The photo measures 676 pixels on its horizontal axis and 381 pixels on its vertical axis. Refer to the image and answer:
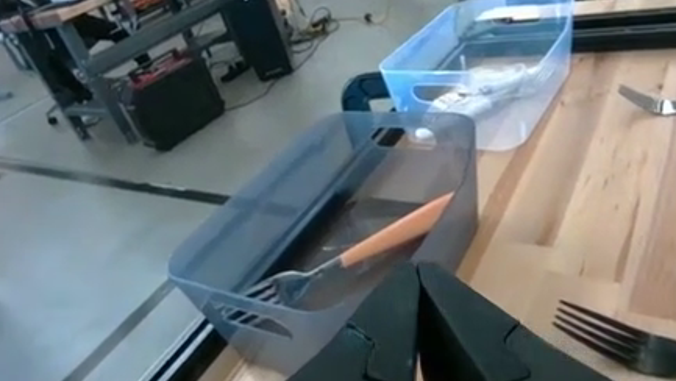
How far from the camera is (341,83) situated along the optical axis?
3.137m

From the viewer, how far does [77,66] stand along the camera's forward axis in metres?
3.055

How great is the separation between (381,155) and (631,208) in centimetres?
20.5

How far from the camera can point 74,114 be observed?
3.463 meters

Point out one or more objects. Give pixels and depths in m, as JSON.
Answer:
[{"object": "orange fork", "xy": [372, 244], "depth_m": 0.370}, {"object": "grey bin", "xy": [278, 231], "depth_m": 0.397}]

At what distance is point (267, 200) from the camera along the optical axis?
38.8 centimetres

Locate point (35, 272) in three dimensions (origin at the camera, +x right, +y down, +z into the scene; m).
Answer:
(-1.308, 0.356, 2.264)

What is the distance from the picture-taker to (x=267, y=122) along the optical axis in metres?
2.943

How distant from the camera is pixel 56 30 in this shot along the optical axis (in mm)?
3068

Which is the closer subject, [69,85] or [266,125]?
[266,125]

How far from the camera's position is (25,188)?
313.3cm

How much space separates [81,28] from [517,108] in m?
3.371

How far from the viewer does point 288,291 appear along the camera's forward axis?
361mm

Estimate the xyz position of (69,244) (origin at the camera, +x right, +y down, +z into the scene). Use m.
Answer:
(-1.226, 0.248, 2.391)

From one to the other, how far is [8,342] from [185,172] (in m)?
1.107

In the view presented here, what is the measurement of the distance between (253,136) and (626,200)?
2.577 meters

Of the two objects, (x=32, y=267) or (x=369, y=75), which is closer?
(x=369, y=75)

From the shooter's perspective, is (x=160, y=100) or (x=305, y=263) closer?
(x=305, y=263)
